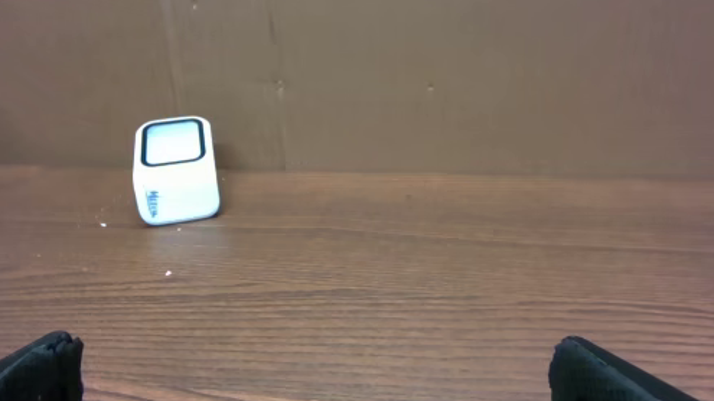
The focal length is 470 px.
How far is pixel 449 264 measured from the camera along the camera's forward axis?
0.442 meters

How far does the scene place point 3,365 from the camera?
0.073m

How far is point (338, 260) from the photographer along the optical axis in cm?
45.2

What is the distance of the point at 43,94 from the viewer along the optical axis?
64.4 cm

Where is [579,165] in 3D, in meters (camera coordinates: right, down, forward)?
(0.278, -0.045, 0.603)

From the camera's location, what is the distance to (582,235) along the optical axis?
1.585 ft

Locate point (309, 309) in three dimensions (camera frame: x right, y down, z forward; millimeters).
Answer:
(-40, 90, 388)

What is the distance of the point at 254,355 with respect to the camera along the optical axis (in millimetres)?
344

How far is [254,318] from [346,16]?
36.6 centimetres

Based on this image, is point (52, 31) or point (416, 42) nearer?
point (416, 42)

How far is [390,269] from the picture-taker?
439mm

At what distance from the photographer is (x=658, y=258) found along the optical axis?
446mm

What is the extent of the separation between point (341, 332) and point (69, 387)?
0.943 ft

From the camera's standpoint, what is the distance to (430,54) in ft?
1.841

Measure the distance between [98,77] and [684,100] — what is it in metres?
0.739

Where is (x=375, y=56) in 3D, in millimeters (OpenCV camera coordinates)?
(22, -176, 570)

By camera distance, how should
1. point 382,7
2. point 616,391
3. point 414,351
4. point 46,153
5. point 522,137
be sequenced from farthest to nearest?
point 46,153, point 522,137, point 382,7, point 414,351, point 616,391

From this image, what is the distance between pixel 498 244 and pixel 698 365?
0.590 ft

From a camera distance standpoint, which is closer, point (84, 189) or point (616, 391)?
point (616, 391)

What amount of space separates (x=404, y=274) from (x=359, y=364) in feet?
0.369

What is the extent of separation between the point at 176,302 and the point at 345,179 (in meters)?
0.284

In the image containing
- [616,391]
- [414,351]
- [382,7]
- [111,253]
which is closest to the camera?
[616,391]

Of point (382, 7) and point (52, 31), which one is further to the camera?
point (52, 31)
